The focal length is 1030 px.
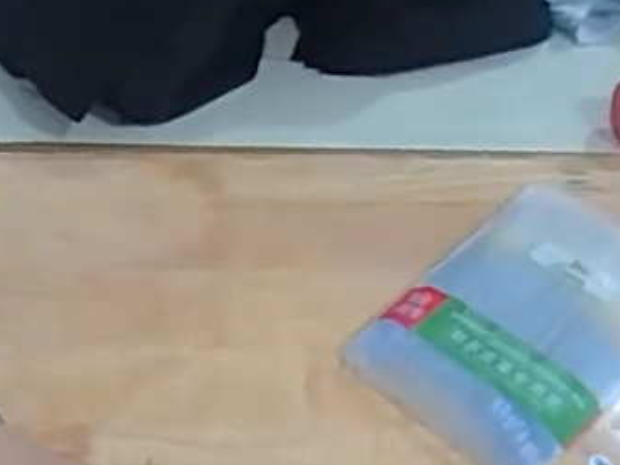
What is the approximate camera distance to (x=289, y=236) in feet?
1.913

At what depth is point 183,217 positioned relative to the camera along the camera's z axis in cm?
58.6

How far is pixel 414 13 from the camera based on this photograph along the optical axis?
27.53 inches

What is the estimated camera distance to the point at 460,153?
64.2 cm

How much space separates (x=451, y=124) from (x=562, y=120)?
7.0cm

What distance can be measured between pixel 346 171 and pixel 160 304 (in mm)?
153

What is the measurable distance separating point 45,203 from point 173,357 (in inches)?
5.63

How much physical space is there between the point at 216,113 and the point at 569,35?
0.822 ft

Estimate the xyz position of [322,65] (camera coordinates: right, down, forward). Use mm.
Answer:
(6, -109, 707)

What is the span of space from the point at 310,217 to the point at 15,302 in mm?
173

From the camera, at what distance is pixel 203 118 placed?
65.3 centimetres

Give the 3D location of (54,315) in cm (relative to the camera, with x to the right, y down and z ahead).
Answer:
(-13.5, 4.3, 52.8)

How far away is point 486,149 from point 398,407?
213 mm

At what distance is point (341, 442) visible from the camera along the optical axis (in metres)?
0.482

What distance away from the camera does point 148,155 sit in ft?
2.049

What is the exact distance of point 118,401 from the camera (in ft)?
1.599

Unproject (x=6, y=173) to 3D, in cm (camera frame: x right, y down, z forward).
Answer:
(-18.3, -3.5, 60.8)

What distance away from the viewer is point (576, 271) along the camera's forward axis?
1.815ft
